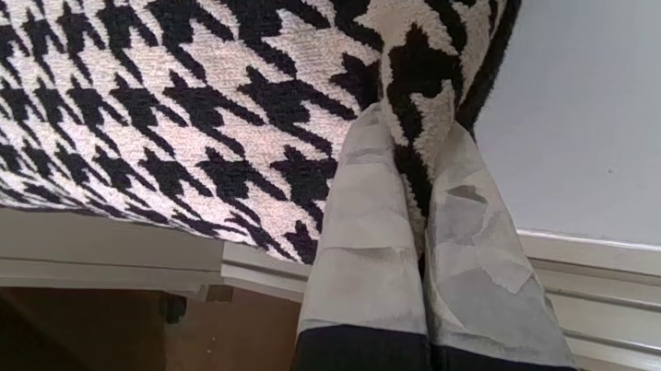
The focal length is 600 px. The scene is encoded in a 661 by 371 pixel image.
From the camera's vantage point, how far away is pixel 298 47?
0.151 metres

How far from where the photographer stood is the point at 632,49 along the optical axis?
61.5cm

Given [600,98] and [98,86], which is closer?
[98,86]

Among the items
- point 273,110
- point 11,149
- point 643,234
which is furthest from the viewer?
point 643,234

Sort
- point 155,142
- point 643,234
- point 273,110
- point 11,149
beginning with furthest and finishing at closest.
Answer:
point 643,234 → point 11,149 → point 155,142 → point 273,110

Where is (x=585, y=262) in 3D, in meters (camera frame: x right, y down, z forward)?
(0.266, 0.081, 0.611)

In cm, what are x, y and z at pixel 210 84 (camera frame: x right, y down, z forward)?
(-3.4, -2.9, 16.8)

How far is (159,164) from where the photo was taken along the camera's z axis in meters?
0.194

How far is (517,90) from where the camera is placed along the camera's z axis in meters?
0.681

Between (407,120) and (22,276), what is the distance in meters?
0.651

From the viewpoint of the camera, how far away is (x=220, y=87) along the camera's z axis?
0.547ft

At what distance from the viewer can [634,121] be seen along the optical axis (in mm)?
603

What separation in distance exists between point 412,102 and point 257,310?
2.772 feet

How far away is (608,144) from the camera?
615mm

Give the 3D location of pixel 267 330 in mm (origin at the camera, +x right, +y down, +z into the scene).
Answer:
(-97, 224, 933)

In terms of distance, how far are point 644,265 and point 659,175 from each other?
0.092 meters

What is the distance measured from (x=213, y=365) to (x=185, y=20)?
900mm

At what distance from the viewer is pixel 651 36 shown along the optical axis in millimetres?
607

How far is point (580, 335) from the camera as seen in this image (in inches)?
23.62

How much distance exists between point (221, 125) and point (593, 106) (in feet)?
1.841

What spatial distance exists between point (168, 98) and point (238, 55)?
0.033m

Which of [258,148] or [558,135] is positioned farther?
[558,135]

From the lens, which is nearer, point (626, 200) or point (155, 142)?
point (155, 142)
